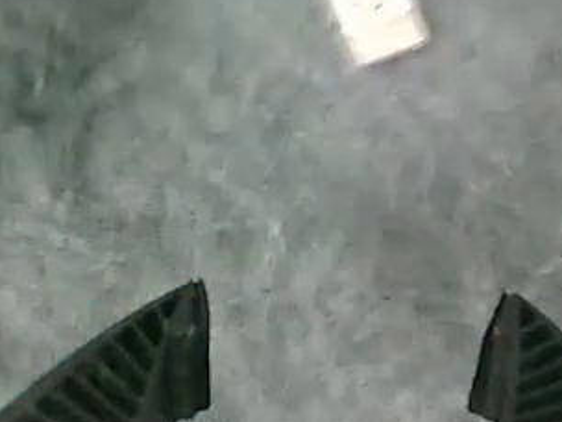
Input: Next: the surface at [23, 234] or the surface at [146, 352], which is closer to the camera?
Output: the surface at [146, 352]
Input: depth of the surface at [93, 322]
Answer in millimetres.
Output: approximately 195 millimeters
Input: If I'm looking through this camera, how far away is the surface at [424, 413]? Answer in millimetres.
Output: approximately 205 millimeters
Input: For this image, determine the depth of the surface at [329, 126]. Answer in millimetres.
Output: approximately 199 millimeters
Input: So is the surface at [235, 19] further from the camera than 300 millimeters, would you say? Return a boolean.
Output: false
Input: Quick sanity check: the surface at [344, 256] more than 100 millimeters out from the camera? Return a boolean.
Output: true
